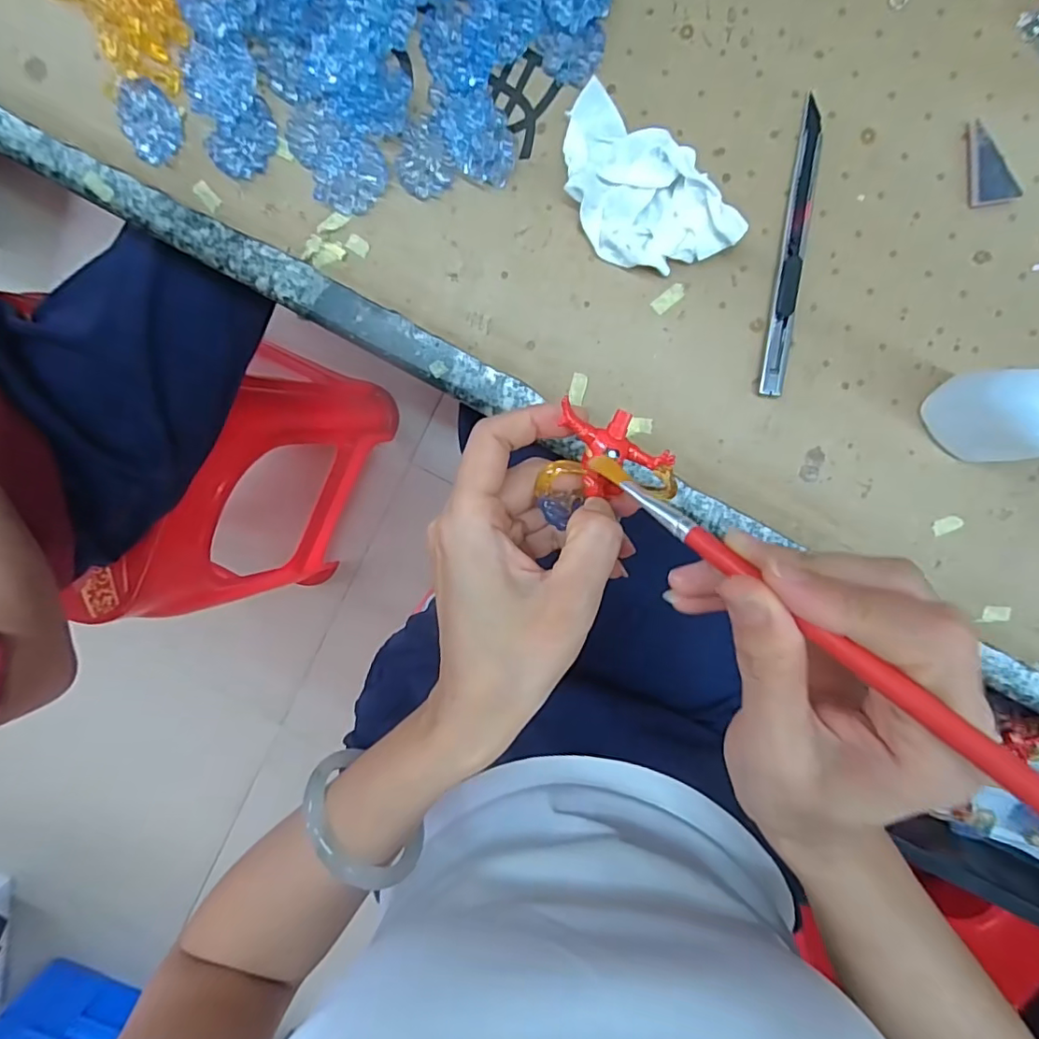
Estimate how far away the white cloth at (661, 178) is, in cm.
26.1
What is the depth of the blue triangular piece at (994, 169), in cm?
26.2
